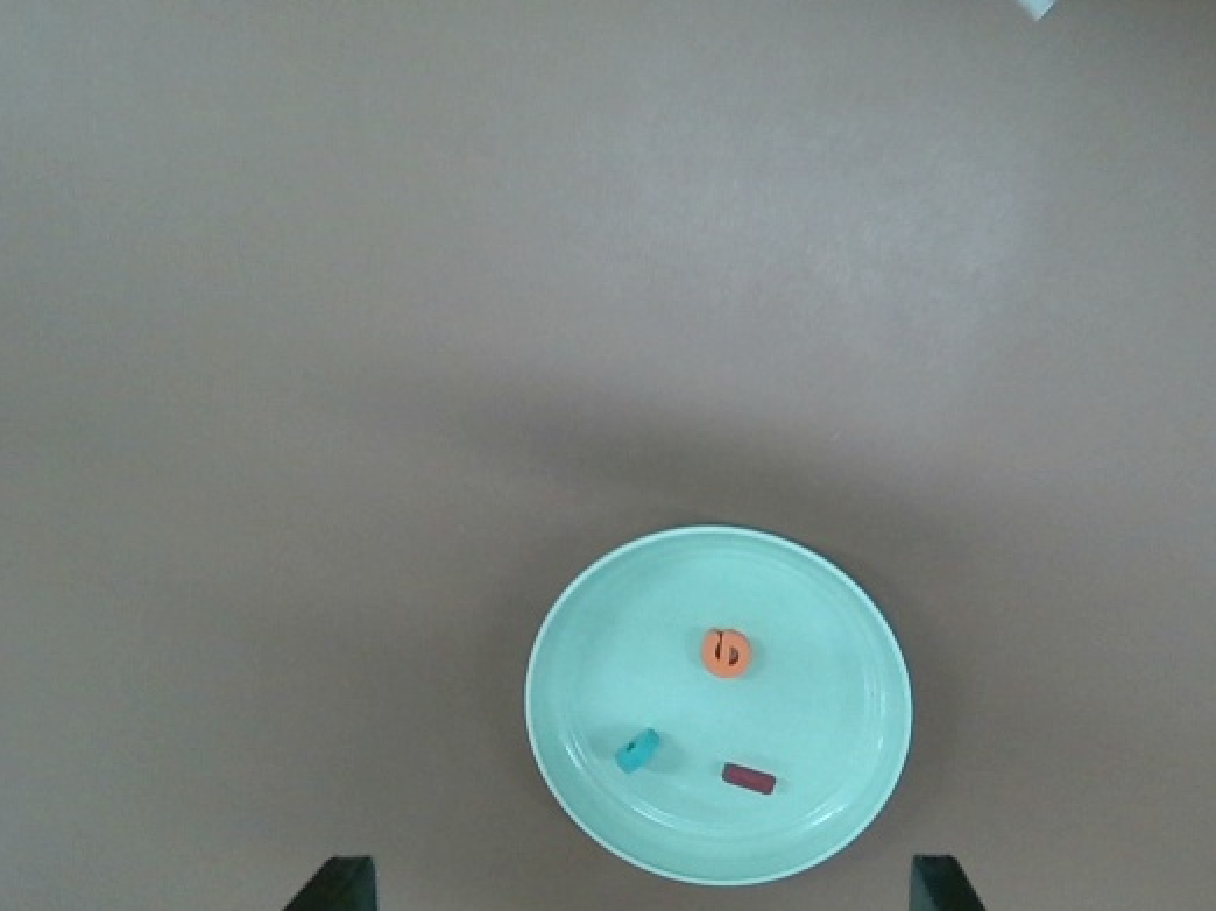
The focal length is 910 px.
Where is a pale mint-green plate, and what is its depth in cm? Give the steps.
Pixel: (818, 716)
Opposite edges: (527, 705), (909, 705)
Size in pixels = 909 - 527 = 382 px
Real size ~ 19.4 cm
Distance = focal length * real size / size in pixels = 910 * 19.4 / 382 = 46.2 cm
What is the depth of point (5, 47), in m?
0.430
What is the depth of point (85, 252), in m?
0.450
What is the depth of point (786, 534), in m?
0.456
